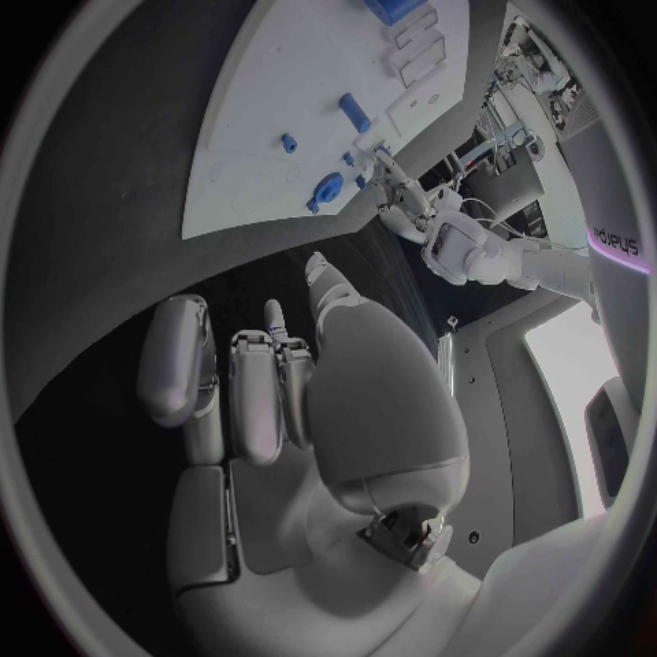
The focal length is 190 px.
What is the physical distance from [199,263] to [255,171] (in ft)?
0.51

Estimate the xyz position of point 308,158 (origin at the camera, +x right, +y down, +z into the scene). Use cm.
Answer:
(-2.1, -17.9, 20.4)

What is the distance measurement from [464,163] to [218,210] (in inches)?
62.00

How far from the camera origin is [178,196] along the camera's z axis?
134 mm

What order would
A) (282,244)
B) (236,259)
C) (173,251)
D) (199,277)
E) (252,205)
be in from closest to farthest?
(173,251) < (252,205) < (199,277) < (236,259) < (282,244)

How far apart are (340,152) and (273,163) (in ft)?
0.39

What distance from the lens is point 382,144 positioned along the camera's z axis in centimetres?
25.7

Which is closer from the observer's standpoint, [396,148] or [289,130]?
[289,130]

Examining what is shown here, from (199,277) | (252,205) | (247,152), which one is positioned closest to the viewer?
(247,152)

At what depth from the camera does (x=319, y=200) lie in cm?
31.2

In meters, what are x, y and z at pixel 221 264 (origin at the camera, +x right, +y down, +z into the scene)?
(-0.190, -0.092, 0.301)

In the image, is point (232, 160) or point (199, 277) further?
point (199, 277)

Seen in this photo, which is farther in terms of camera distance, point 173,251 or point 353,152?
point 353,152

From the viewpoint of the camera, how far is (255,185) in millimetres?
195

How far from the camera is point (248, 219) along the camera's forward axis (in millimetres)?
246

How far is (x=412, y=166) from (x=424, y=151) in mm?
60

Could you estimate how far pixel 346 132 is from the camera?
195 mm

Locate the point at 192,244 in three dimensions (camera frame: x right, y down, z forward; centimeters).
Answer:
(-18.1, -9.2, 20.5)

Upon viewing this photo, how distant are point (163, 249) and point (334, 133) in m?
0.24

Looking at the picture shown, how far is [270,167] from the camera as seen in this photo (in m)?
0.18

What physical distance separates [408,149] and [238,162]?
40.7cm

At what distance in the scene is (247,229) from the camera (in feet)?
0.89

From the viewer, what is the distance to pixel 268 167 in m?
0.18
